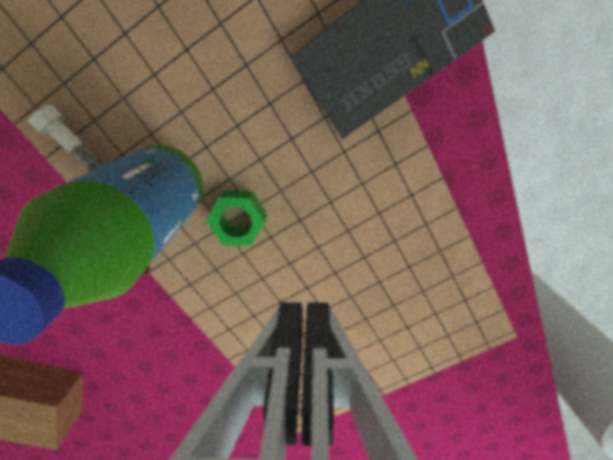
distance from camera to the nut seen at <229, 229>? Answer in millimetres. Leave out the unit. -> 297
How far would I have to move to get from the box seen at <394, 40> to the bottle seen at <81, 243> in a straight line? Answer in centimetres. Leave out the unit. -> 20.2
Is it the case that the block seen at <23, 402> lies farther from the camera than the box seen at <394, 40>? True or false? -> True.
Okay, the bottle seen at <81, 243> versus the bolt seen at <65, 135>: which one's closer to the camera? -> bottle
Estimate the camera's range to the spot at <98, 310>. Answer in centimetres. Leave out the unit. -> 33.9
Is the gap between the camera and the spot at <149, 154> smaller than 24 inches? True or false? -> True.
